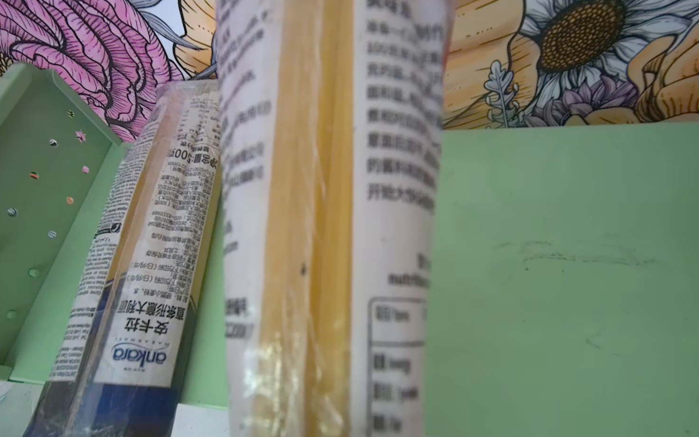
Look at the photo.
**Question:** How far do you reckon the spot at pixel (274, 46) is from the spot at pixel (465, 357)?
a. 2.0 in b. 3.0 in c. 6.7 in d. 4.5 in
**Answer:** c

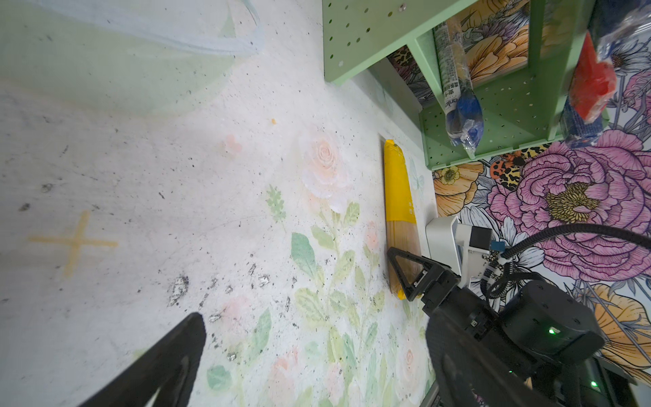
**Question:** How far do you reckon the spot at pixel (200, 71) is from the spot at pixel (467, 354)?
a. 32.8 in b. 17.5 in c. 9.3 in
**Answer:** c

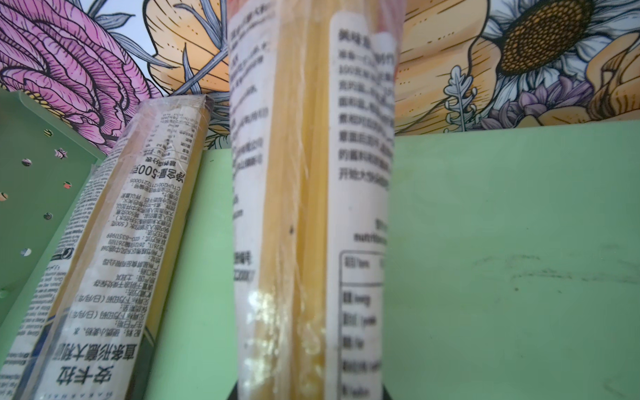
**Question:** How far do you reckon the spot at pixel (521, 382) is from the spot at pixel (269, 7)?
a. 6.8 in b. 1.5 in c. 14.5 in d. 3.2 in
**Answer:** a

